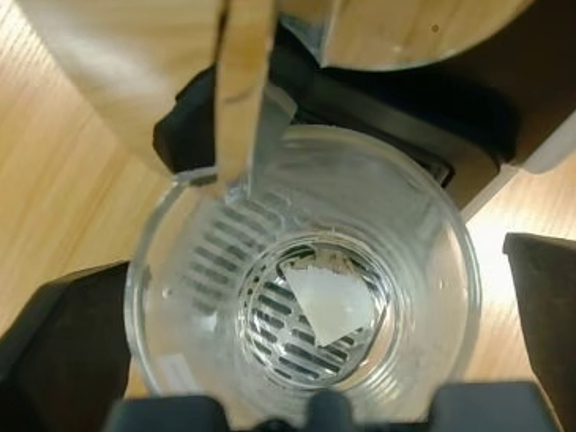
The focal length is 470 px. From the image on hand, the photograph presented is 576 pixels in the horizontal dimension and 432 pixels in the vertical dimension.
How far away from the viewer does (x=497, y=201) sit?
0.205 m

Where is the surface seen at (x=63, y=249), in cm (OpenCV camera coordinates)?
(-10.0, 1.6, 21.9)

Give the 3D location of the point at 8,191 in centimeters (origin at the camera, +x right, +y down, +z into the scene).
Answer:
(-12.7, -1.0, 23.0)

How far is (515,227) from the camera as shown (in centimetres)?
20.1

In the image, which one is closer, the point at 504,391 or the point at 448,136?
the point at 504,391

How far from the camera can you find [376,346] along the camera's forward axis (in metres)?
0.108

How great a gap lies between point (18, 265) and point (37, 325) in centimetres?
15.9

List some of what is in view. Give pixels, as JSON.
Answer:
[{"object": "small clear glass tumbler", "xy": [303, 289]}, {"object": "chrome spout", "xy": [237, 35]}]

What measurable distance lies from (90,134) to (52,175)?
1.00 inches

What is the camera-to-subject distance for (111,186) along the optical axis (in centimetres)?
22.5

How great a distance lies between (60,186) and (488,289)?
0.648ft

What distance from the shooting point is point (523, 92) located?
75mm

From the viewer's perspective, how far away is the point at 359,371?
0.107m

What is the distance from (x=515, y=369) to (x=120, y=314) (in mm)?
162

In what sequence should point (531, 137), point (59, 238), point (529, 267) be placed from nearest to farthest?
point (531, 137) → point (529, 267) → point (59, 238)

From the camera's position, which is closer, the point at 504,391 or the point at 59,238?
the point at 504,391

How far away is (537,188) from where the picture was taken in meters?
0.205

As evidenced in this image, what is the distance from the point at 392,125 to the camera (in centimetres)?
8.9
